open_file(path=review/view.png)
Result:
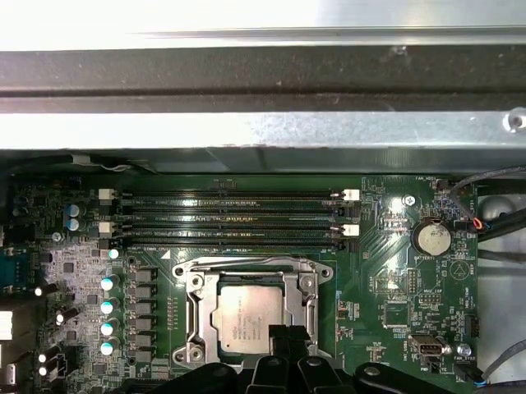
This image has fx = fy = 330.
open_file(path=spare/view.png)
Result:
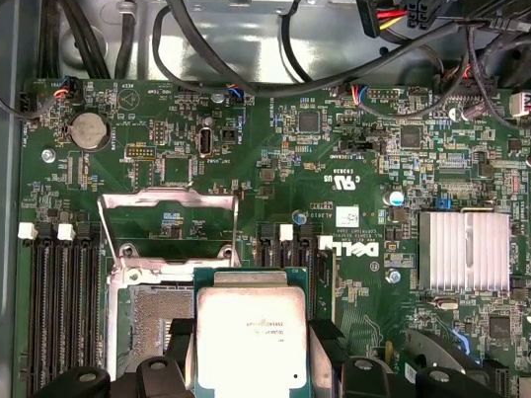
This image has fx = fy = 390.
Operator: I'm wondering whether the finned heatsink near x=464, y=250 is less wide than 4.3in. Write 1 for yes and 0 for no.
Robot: 1
